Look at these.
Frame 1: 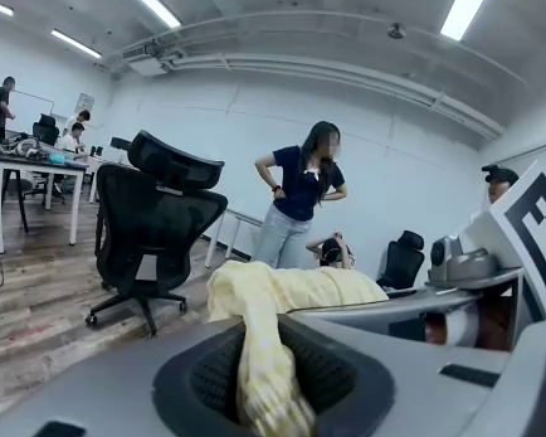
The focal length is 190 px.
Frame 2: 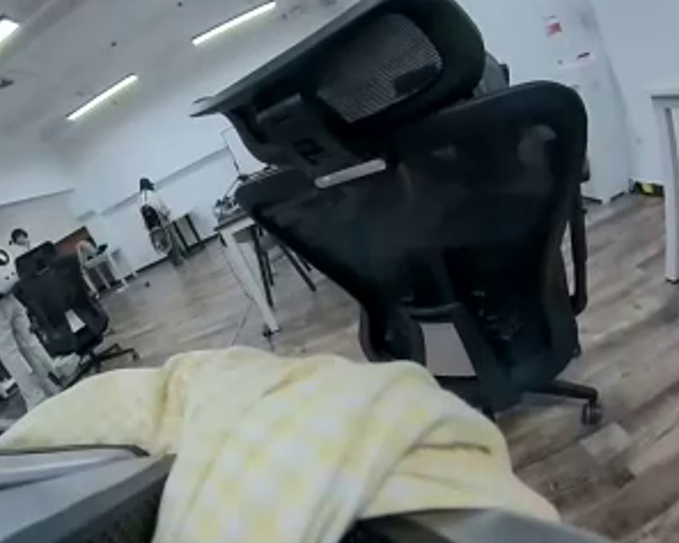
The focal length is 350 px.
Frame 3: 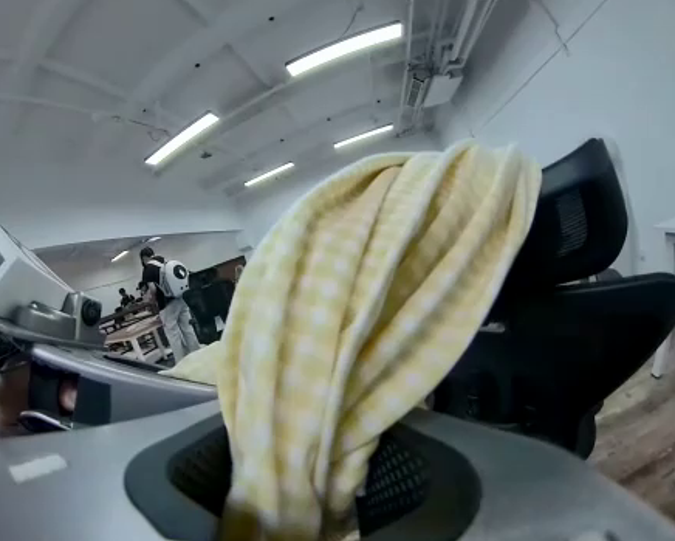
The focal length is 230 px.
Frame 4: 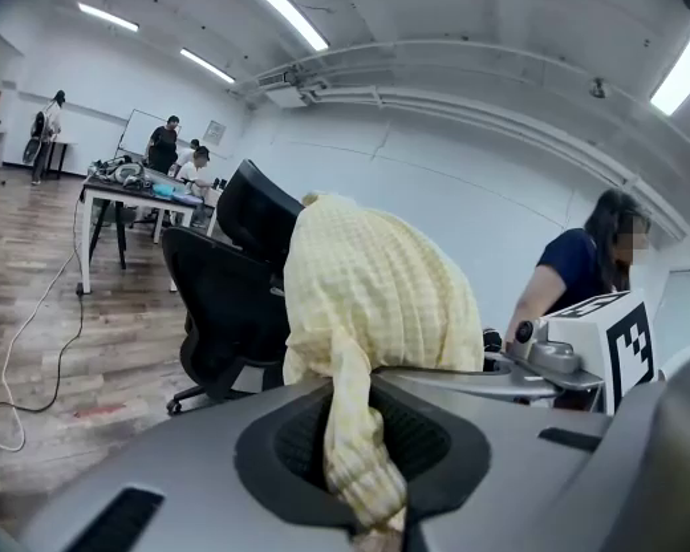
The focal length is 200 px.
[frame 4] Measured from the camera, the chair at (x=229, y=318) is 1.5 feet away.
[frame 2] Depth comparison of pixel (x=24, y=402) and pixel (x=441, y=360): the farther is pixel (x=24, y=402).
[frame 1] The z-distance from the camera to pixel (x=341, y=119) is 7.6 feet.
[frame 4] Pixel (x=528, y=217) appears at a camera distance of 5.1 feet.
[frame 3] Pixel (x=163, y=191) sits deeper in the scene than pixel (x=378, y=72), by 1.9 feet.
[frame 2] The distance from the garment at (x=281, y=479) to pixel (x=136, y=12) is 16.4 feet.
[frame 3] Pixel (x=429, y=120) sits 15.3 feet from the camera.
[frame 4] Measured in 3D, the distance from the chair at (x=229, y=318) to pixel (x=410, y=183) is 7.8 feet.
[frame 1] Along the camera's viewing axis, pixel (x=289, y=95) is 8.2 feet out.
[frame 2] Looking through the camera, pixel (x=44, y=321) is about 5.7 feet away.
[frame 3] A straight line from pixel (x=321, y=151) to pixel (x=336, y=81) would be 6.8 feet long.
